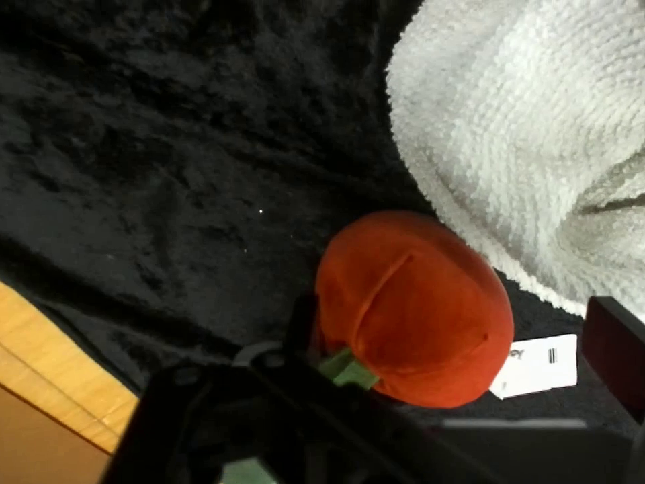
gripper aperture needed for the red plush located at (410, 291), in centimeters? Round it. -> About 6 centimeters
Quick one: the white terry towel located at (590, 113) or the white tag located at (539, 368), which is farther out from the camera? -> The white tag
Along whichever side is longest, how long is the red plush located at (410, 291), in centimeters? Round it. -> About 8 centimeters
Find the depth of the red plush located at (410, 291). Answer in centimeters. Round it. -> About 17 centimeters
